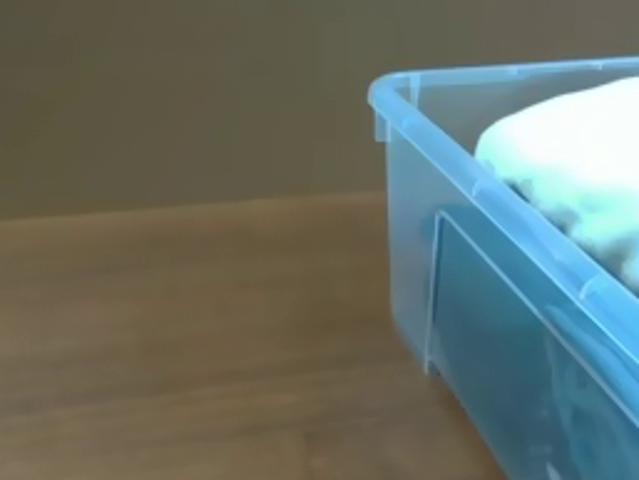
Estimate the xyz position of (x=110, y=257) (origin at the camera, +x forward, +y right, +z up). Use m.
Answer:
(0.545, -0.144, -0.012)

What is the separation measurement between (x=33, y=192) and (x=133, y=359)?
21.7 cm

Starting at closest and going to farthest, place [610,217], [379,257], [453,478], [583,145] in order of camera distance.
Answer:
[610,217] < [453,478] < [583,145] < [379,257]

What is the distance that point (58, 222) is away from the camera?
593 mm

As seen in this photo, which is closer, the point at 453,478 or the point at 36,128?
the point at 453,478

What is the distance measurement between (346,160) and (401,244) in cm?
21.8

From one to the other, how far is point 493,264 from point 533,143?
4.74 inches

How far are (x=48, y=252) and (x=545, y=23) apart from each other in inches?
15.59

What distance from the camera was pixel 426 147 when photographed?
360 mm

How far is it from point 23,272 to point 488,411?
12.60 inches

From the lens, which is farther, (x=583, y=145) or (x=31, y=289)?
(x=31, y=289)

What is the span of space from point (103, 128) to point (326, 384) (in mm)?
277

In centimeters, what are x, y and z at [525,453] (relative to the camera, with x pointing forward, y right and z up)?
(33.6, 8.4, -8.9)

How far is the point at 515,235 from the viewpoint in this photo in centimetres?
28.5

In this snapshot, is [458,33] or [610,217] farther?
[458,33]

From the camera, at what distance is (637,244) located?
0.31 meters

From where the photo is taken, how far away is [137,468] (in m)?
0.36

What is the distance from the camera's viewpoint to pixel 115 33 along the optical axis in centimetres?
55.5

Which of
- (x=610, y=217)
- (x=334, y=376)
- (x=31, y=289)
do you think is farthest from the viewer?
(x=31, y=289)

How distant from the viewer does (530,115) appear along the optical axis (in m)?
0.45

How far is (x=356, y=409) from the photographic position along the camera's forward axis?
0.40m

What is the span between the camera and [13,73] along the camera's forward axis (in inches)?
21.68

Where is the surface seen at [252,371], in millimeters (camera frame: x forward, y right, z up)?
(430, -37, -71)
